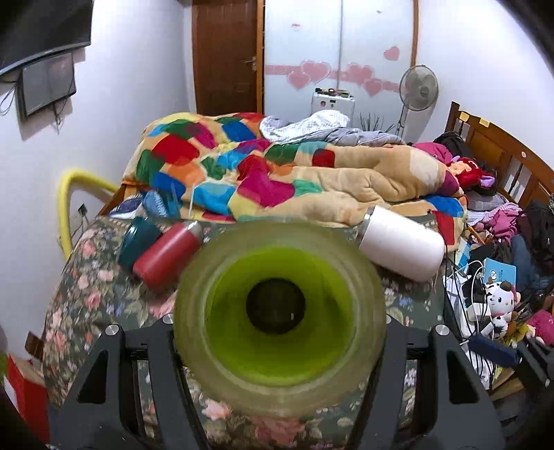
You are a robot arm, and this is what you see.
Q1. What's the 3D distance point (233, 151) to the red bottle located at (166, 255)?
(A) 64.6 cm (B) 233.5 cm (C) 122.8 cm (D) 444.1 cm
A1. (A)

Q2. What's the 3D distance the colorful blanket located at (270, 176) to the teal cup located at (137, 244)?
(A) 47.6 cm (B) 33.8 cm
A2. (A)

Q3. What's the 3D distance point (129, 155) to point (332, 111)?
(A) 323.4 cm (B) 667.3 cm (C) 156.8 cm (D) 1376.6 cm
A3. (C)

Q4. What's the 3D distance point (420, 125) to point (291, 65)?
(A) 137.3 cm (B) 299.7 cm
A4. (A)

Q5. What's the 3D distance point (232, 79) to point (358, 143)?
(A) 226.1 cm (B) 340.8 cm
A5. (A)

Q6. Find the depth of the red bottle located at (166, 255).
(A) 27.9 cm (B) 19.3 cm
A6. (A)

